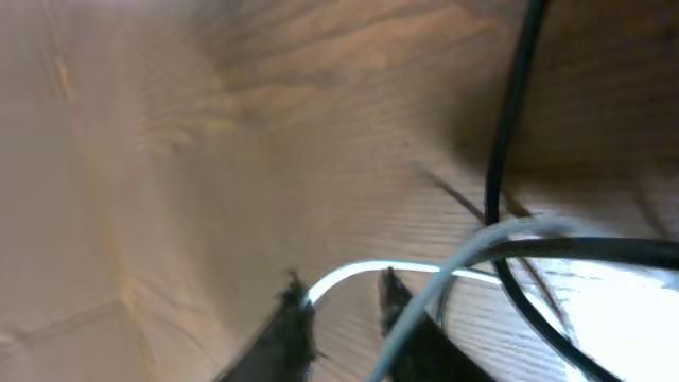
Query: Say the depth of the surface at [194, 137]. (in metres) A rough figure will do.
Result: The surface at [194, 137] sits about 0.29 metres away.
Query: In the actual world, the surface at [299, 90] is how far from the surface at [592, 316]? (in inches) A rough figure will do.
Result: Somewhere around 6 inches.
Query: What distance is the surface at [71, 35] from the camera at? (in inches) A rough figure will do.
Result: Roughly 20 inches from the viewpoint.
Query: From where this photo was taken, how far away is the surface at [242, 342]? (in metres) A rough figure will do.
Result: It's about 0.32 metres away.
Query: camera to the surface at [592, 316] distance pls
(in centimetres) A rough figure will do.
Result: Around 11 centimetres.
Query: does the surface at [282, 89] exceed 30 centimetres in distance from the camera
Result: no
